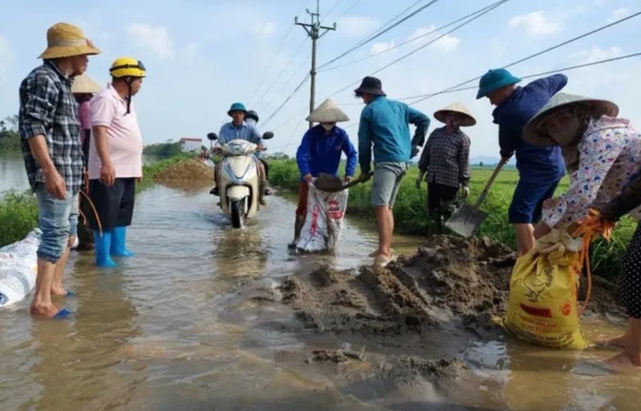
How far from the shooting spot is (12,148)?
71312mm

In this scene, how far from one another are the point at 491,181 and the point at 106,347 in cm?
406

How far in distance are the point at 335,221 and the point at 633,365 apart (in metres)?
3.74

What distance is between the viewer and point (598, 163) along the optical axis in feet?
8.73

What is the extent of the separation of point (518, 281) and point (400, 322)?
2.42ft

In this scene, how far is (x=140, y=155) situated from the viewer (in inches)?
198

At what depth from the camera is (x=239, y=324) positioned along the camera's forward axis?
10.9ft

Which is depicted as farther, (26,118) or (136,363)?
(26,118)

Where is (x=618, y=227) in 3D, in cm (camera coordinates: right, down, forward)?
(278, 21, 496)

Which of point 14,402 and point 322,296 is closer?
point 14,402

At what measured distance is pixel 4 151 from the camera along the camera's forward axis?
226ft

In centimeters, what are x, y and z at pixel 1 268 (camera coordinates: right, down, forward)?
(-240, 48, 400)

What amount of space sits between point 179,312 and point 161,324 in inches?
10.6

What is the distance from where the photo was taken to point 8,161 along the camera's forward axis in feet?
141

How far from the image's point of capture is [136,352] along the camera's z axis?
279cm

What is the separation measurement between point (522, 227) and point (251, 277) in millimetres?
2305

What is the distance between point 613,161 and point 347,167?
393cm

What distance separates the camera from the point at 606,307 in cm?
382

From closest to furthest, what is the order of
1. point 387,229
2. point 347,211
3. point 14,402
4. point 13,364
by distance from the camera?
point 14,402
point 13,364
point 387,229
point 347,211

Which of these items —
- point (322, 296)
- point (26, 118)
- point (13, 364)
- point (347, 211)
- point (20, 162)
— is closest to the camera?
point (13, 364)

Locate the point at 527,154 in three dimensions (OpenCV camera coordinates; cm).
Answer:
(166, -41, 425)

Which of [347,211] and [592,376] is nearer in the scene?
[592,376]

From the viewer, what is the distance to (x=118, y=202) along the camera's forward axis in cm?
487
